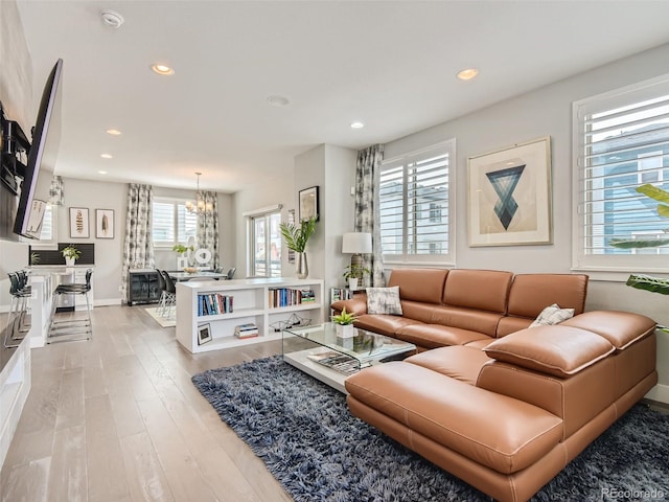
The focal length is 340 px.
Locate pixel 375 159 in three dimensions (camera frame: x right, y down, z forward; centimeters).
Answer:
(59, -131, 480)

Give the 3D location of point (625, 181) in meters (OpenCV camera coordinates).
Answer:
(2.32, -0.55, 2.68)

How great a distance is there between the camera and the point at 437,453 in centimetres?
152

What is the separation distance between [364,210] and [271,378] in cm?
274

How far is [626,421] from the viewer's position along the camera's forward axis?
7.25ft

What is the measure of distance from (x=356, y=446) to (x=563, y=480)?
1032 mm

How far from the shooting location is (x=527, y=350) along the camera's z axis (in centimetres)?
160

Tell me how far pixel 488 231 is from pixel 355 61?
2168mm

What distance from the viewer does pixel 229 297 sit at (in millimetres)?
4168

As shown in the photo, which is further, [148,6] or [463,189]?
[463,189]

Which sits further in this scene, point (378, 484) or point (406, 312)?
point (406, 312)

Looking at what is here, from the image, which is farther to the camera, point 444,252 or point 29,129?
point 444,252

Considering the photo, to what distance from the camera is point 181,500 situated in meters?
1.55

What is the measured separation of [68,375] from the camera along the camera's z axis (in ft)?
10.1

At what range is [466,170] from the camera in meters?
3.79

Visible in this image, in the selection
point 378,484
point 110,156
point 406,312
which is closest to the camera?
point 378,484

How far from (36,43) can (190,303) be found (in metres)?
2.60

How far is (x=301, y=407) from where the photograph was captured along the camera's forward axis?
241cm

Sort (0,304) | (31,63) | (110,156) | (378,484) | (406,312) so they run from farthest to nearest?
(110,156) → (406,312) → (31,63) → (0,304) → (378,484)

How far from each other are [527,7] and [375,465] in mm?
2869

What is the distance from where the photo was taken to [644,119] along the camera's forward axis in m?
2.59

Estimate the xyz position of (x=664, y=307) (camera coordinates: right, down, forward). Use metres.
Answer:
(2.45, 0.42, 2.49)

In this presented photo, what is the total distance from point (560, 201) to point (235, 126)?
358cm
